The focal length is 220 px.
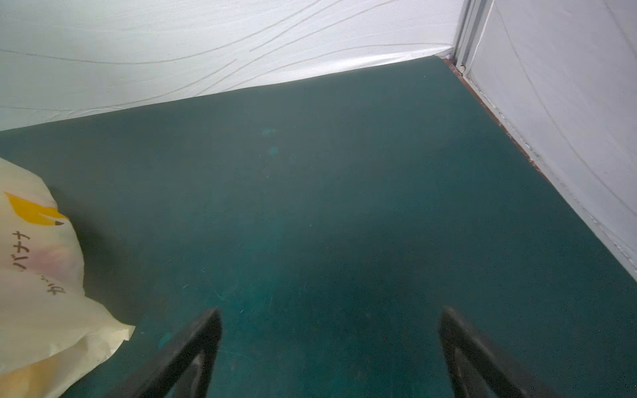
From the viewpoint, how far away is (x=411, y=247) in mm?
216

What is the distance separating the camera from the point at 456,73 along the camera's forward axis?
384 millimetres

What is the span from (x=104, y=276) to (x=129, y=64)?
1.180ft

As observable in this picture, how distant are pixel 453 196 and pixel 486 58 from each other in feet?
0.866

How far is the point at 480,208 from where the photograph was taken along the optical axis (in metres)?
0.233

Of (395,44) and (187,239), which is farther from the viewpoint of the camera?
(395,44)

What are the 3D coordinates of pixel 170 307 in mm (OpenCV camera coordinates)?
(-146, 101, 208)

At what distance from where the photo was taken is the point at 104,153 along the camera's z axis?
362mm

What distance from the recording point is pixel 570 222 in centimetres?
21.6

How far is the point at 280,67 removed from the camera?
42.3 cm

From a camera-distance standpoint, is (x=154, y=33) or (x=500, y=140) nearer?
(x=500, y=140)

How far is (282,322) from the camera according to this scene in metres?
0.191

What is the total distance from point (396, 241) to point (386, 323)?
70 millimetres

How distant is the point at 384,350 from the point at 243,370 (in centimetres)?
11.2

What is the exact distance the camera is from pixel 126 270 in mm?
234

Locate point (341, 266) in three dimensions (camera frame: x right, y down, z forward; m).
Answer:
(0.015, 0.067, 0.213)

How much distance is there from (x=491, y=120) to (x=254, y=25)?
1.284 feet

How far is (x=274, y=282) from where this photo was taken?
8.34 inches

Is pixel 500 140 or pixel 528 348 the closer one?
pixel 528 348

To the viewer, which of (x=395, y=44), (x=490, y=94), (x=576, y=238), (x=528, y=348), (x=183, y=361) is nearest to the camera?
(x=183, y=361)

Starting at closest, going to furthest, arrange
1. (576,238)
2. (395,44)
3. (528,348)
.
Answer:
(528,348) → (576,238) → (395,44)

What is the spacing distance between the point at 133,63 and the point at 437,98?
0.526 metres

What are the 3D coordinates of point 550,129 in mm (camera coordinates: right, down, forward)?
(270, -71, 268)
